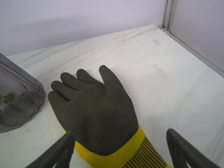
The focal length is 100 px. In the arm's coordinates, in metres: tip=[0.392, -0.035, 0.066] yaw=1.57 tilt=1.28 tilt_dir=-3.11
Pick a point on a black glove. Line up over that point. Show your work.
Black glove: at (93, 112)
Spot straight below the gripper: (123, 145)
Gap right in the image ≈ -0.046 m
Gap up in the image ≈ 0.043 m
Image right, in the arm's axes = (cos(yaw), sin(yaw)) = (cos(1.57), sin(1.57)) = (0.001, 1.000)
Image up, in the arm's axes = (-sin(yaw), cos(yaw)) = (-1.000, 0.001)
Move = gap right × image right + gap up × image up = -0.046 × (0.001, 1.000) + 0.043 × (-1.000, 0.001) = (-0.043, -0.046) m
Target = tip + move = (0.392, -0.035) + (-0.043, -0.046) = (0.349, -0.081) m
Distance to move = √((-0.043)² + (-0.046)²) = 0.063 m
Already lined up (within 0.02 m)? 0.063 ≥ 0.02, so no
